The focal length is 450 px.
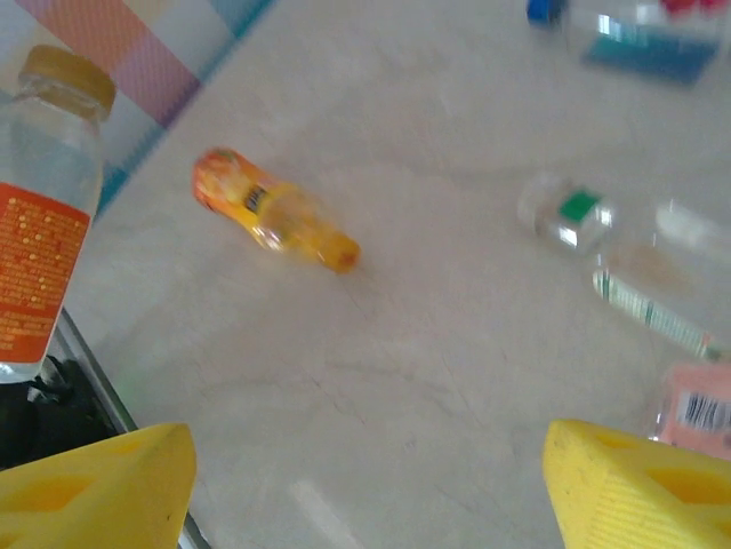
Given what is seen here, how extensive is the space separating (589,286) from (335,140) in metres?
0.282

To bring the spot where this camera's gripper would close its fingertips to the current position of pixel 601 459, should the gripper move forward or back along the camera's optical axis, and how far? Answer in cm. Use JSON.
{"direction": "back", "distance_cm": 2.1}

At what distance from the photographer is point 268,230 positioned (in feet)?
1.260

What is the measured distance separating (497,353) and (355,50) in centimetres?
37.6

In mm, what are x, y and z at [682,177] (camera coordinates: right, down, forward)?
(223, -68, 307)

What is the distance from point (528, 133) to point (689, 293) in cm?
17.2

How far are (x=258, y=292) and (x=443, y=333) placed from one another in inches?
7.28

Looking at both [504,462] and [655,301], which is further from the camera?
[504,462]

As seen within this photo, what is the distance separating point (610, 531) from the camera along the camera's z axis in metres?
0.070

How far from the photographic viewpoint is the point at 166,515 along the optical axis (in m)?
0.082

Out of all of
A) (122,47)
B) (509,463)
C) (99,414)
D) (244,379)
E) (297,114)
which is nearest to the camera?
(509,463)

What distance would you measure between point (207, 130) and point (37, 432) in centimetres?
37.7

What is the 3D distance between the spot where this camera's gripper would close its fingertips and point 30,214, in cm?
22.6

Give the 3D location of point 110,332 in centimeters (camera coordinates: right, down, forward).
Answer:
(-27.8, 6.2, 49.6)

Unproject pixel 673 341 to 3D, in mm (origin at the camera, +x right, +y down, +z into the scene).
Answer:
(192, 40, 273)

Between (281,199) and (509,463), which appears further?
(281,199)

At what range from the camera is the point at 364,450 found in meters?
0.327

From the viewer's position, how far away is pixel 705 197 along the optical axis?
29.6cm

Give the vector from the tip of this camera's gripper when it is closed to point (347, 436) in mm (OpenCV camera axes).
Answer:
(-11, 85, 244)

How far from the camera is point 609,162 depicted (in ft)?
1.091

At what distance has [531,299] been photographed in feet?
1.046

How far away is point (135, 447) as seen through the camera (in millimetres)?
78

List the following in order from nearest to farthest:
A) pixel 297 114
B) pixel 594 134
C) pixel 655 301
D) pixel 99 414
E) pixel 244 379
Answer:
pixel 655 301, pixel 594 134, pixel 244 379, pixel 99 414, pixel 297 114

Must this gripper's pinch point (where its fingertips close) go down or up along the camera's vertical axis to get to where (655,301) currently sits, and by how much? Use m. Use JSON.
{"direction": "up", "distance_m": 0.021}

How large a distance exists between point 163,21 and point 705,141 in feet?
2.060

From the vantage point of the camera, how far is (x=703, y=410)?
0.207 m
